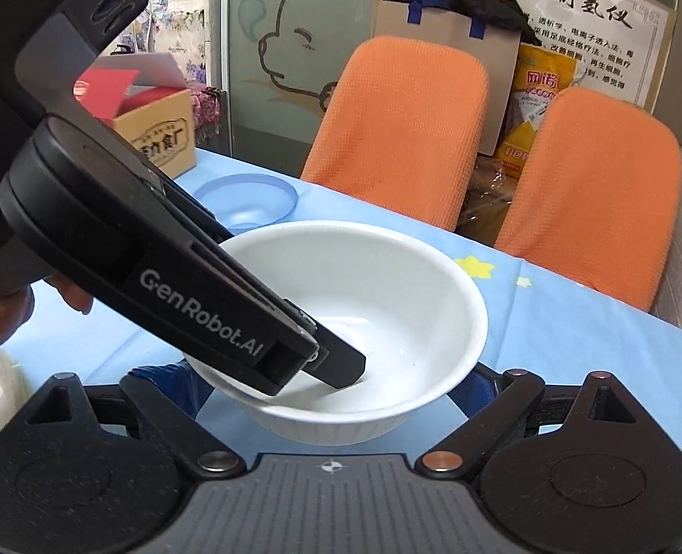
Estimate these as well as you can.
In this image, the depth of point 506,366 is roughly 274 millimetres.
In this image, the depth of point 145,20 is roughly 1644 millimetres.
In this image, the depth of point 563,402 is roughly 81 millimetres.
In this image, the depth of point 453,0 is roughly 806 millimetres.
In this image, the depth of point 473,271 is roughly 360 millimetres.
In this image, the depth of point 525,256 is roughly 764 millimetres.
